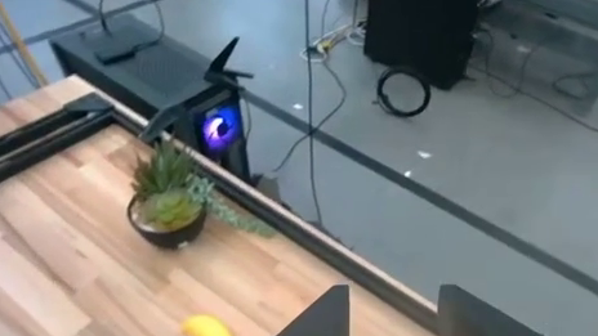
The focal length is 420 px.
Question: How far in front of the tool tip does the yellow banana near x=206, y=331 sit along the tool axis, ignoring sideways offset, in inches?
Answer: Approx. 12.8 in

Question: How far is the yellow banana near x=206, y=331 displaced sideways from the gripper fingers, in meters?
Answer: Left by 0.193 m

